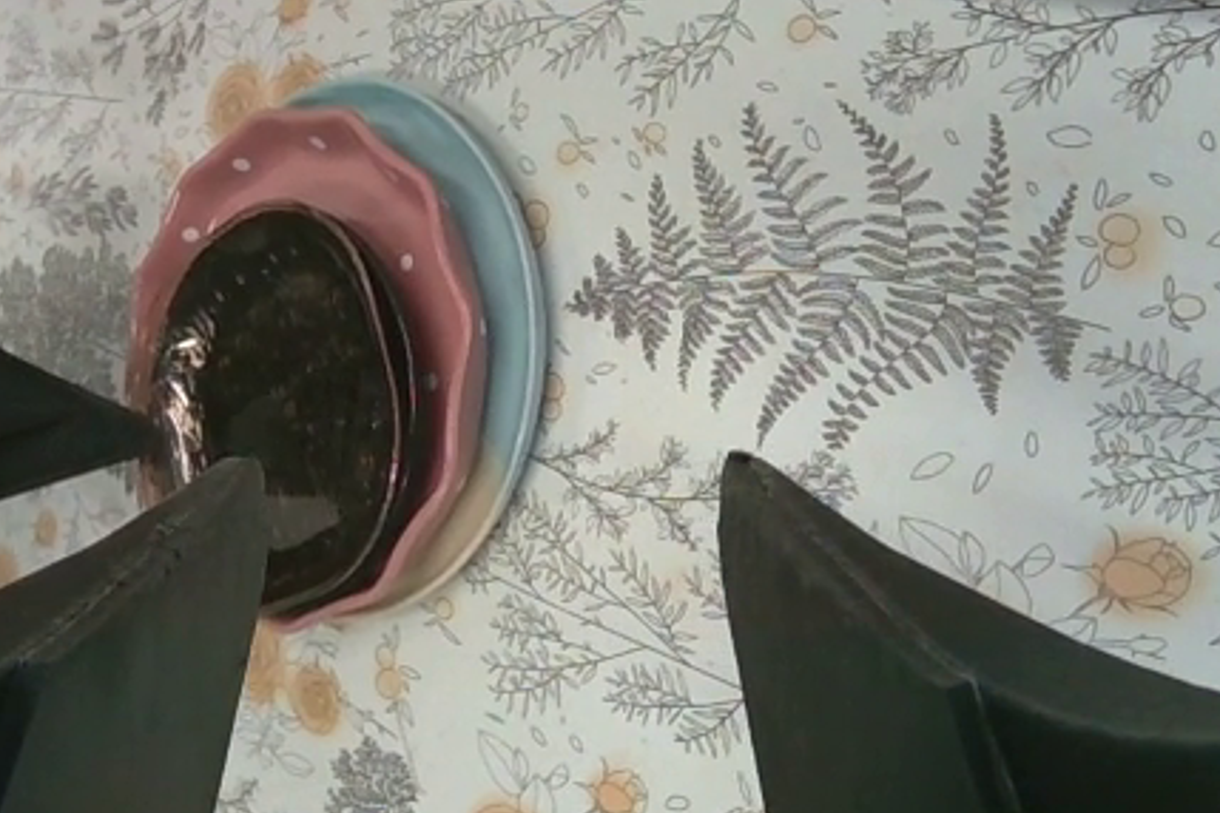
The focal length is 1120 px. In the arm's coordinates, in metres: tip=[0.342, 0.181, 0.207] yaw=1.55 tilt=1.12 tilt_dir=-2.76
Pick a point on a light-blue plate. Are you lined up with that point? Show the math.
Light-blue plate: at (416, 126)
Where the gripper would land, going straight down: (950, 468)
Gap right in the picture: about -0.176 m
Gap up in the picture: about 0.120 m
Picture right, in the arm's axes = (cos(yaw), sin(yaw)) = (cos(1.55), sin(1.55)) = (0.021, 1.000)
Picture up, in the arm's axes = (-sin(yaw), cos(yaw)) = (-1.000, 0.021)
Move = gap right * picture right + gap up * picture up = -0.176 * (0.021, 1.000) + 0.120 * (-1.000, 0.021) = (-0.124, -0.173) m
New position = tip + move = (0.342, 0.181) + (-0.124, -0.173) = (0.218, 0.008) m
Length of the move = sqrt((-0.124)^2 + (-0.173)^2) = 0.213 m
Lined up (within 0.02 m)? 0.213 >= 0.02, so no
